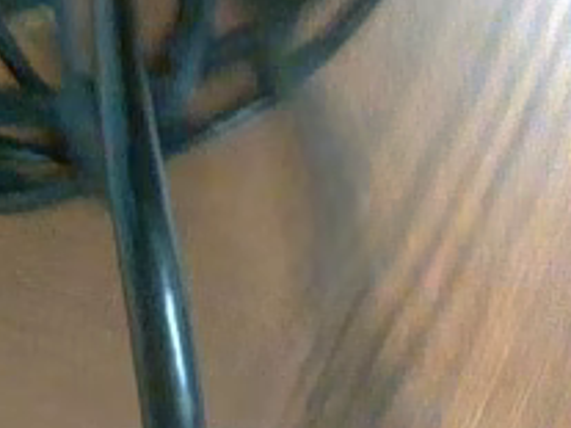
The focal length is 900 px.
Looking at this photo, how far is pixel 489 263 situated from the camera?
0.949ft

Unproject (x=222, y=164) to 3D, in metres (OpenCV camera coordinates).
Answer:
(-0.020, -0.016, 0.278)

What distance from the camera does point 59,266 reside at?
0.273m

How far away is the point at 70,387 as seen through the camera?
275mm

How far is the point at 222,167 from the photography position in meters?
0.278

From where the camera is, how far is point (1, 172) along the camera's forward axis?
26.9cm

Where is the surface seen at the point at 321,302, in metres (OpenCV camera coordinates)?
(0.010, 0.027, 0.283)

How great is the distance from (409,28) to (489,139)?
4.3cm

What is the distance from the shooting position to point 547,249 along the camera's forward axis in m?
0.291

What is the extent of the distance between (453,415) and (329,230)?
0.070 meters

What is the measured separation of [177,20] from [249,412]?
4.86 inches

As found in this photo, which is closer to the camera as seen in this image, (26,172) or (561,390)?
(26,172)

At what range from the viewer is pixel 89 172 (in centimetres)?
27.0

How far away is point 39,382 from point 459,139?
0.151m

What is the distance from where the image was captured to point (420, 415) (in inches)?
11.36

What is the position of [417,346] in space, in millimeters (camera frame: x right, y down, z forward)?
(40, 41, 287)

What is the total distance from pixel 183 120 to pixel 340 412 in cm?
10.3

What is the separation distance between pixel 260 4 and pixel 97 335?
114 mm

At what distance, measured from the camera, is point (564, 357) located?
0.293 metres
